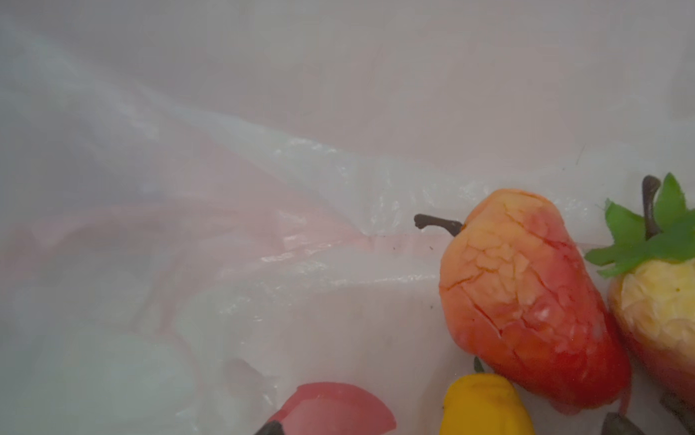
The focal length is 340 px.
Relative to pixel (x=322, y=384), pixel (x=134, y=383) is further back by 0.025 meters.
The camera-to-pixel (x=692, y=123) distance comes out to 0.139 meters.
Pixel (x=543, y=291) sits 0.084 meters from the camera.
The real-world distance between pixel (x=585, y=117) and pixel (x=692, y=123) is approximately 0.050 meters.
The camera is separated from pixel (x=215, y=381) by 0.143 meters.
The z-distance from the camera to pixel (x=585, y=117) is 0.159 meters.
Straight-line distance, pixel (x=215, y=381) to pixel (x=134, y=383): 0.036 meters.
